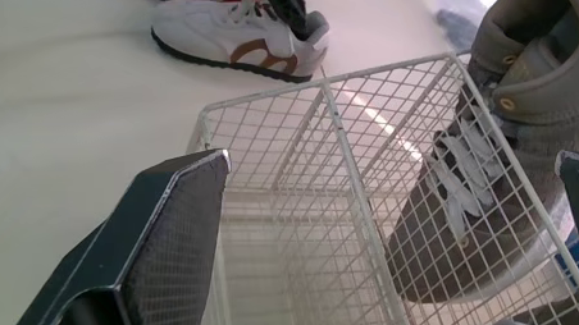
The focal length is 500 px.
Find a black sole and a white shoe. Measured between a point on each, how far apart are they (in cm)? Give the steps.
Black sole: pixel (164, 47), depth ≈ 44.6 cm
White shoe: pixel (241, 35), depth ≈ 44.5 cm
Offset in the image plane ≈ 7.0 cm
Depth offset = 44.6 − 44.5 = 0.1 cm
Total distance = √(offset in the image plane² + depth offset²) = √(7.0² + 0.1²) = 7.0 cm
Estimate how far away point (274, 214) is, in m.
0.396
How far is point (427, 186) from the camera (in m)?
0.339
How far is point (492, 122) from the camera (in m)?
0.275
